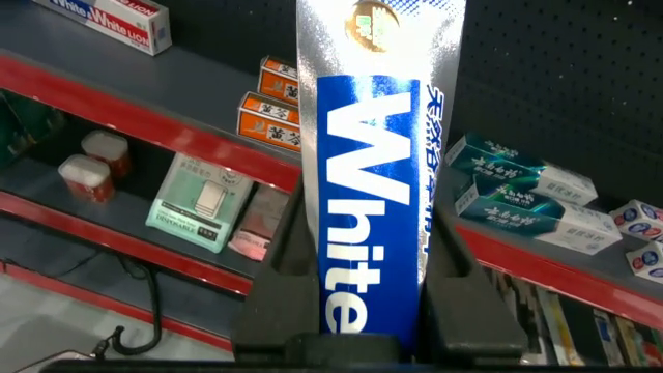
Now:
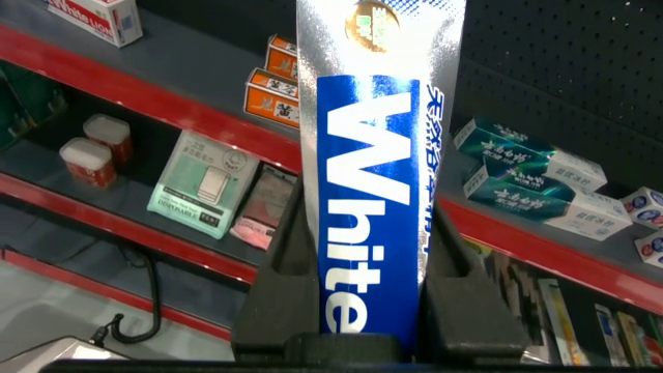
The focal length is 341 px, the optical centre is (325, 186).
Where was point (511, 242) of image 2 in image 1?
[503, 259]
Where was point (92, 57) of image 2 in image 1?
[88, 84]
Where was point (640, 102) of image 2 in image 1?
[630, 114]
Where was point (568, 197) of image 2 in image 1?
[557, 214]
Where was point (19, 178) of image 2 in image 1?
[18, 196]
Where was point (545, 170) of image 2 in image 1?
[536, 185]
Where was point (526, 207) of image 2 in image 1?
[517, 224]
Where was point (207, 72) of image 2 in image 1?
[201, 95]
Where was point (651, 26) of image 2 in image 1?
[637, 42]
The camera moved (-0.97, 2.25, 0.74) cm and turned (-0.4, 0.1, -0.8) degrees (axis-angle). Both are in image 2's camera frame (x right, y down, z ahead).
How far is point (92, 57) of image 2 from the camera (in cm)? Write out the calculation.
Same point in image 1: (88, 84)
Lens distortion: small
Corrected for the turn = (88, 84) rotated by (0.4, -0.1, 0.8) degrees = (88, 78)
Disparity in y = 78 - 57 = 21 px
Pixels from centre = 78 - 186 = -108 px
Depth = (focal length * move down - pixels from centre * move ahead) / disparity = (341 * 2.25 - (-108) * 0.74) / 21 = (767.25 - (-79.92)) / 21 = 847.17 / 21 = 40.3 cm
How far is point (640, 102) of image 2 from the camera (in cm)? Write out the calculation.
Same point in image 1: (630, 114)
Lens distortion: small
Corrected for the turn = (630, 114) rotated by (0.4, -0.1, 0.8) degrees = (630, 116)
Disparity in y = 116 - 102 = 14 px
Pixels from centre = 116 - 186 = -70 px
Depth = (focal length * move down - pixels from centre * move ahead) / disparity = (341 * 2.25 - (-70) * 0.74) / 14 = (767.25 - (-51.8)) / 14 = 819.05 / 14 = 58.5 cm
